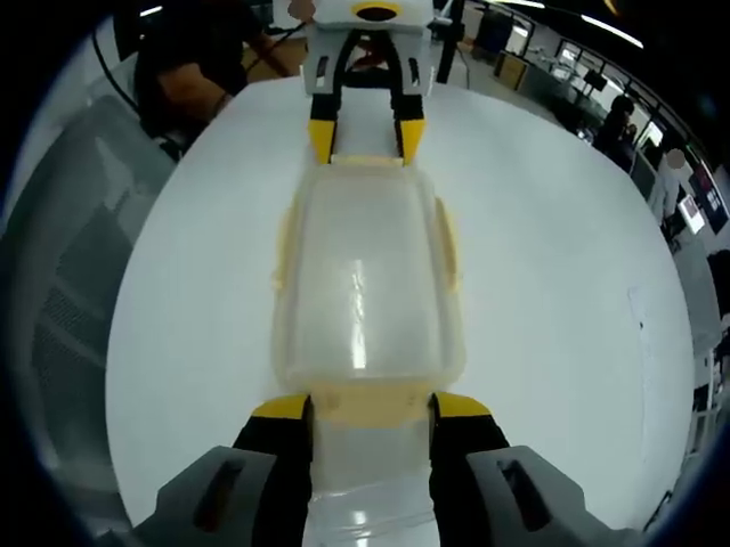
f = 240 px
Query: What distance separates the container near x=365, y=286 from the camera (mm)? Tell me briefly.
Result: The container near x=365, y=286 is at a depth of 140 mm.
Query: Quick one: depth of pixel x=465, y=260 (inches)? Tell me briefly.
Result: Pixel x=465, y=260 appears at a camera distance of 6.5 in.
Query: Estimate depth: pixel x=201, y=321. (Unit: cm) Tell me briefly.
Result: The distance from the camera to pixel x=201, y=321 is 13.2 cm.
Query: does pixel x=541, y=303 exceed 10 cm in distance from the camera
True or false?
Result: True
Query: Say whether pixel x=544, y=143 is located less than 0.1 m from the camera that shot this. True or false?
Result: False
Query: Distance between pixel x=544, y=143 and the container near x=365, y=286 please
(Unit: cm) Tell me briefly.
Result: As the crow flies, pixel x=544, y=143 to the container near x=365, y=286 is 44.3 cm.
